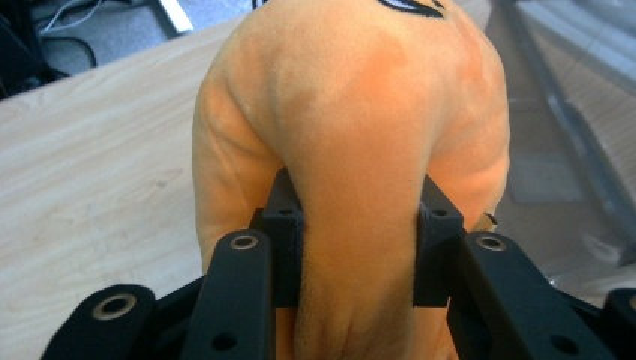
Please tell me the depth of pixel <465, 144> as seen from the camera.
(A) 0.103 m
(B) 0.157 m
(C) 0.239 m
(A)
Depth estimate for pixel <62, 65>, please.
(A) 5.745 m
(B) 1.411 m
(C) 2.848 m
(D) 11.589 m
(B)
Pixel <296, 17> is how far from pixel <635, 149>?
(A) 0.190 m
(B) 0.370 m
(B)
